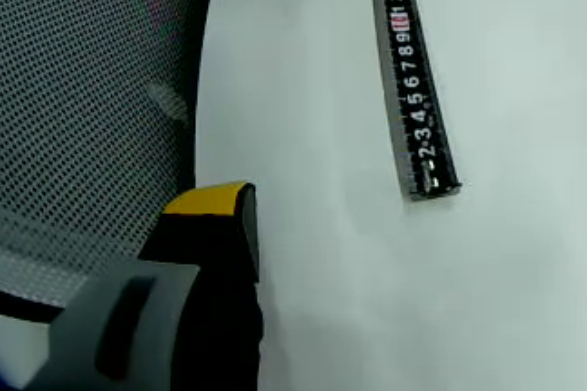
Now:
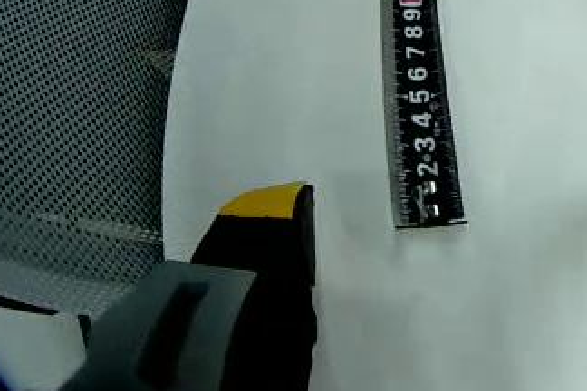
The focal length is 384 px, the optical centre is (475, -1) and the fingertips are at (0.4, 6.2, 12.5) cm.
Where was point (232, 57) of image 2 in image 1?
[249, 85]
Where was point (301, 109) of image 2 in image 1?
[312, 132]
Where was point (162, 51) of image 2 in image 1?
[175, 82]
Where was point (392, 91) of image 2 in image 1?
[394, 96]
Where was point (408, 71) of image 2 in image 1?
[404, 80]
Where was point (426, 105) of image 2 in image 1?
[422, 107]
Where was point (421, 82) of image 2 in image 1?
[415, 88]
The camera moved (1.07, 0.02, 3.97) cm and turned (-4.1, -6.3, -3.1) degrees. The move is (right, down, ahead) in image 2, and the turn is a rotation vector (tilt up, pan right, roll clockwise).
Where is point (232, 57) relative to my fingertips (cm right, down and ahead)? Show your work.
Same point in image 1: (249, 85)
Lens distortion: large, but it has little effect on this depth
With the camera's turn undone = (249, 85) rotated by (4.1, 6.3, 3.1) degrees = (302, 42)
Shift in x = 302 − 232 = 70 px
Pixels from centre = 302 − 475 = -173 px
Depth = (focal length × move right − pixels from centre × move ahead) / shift = (384 × 1.07 − (-173) × 3.97) / 70 = (410.88 − (-686.81)) / 70 = 1097.69 / 70 = 15.7 cm
Right of the camera ≈ -11.7 cm
Down from the camera ≈ 2.8 cm
Offset = (right, down, depth) − fingertips = (-11.7, 2.8, 15.7) − (0.4, 6.2, 12.5) = (-12.1, -3.4, 3.2) cm
Would closing now pinch that exact spot? no
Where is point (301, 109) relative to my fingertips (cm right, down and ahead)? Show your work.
Same point in image 1: (312, 132)
Lens distortion: large, but it has little effect on this depth
With the camera's turn undone = (312, 132) rotated by (4.1, 6.3, 3.1) degrees = (357, 90)
Shift in x = 357 − 301 = 56 px
Pixels from centre = 357 − 475 = -118 px
Depth = (focal length × move right − pixels from centre × move ahead) / shift = (384 × 1.07 − (-118) × 3.97) / 56 = (410.88 − (-468.46)) / 56 = 879.34 / 56 = 15.7 cm
Right of the camera ≈ -7.9 cm
Down from the camera ≈ 5.0 cm
Offset = (right, down, depth) − fingertips = (-7.9, 5.0, 15.7) − (0.4, 6.2, 12.5) = (-8.3, -1.2, 3.2) cm
Would closing now pinch that exact spot? no
